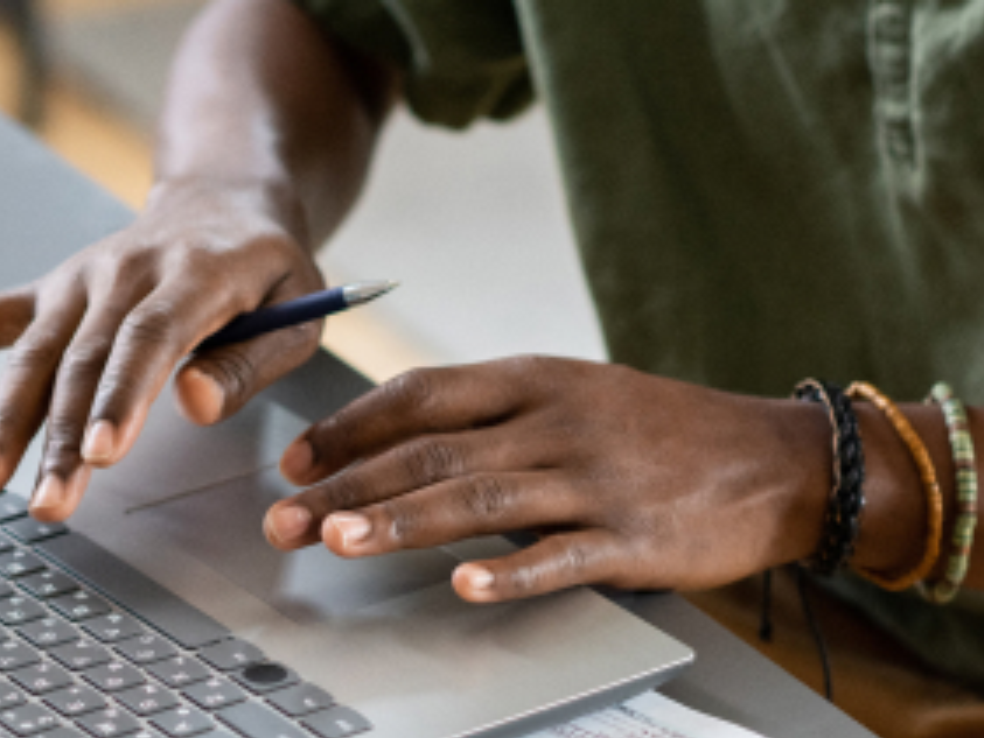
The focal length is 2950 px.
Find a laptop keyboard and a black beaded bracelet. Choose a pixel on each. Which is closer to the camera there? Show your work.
Laptop keyboard: pixel (78, 645), depth ≈ 91.2 cm
Black beaded bracelet: pixel (842, 480), depth ≈ 100.4 cm
Depths: 91.2 < 100.4
Closer to the camera: laptop keyboard
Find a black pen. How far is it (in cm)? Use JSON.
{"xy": [295, 313], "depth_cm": 102.4}
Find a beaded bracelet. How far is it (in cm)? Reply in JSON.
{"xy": [961, 498], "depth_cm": 101.4}
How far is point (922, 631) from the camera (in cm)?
122.3
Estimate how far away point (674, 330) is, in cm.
130.8
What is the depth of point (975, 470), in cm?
101.6
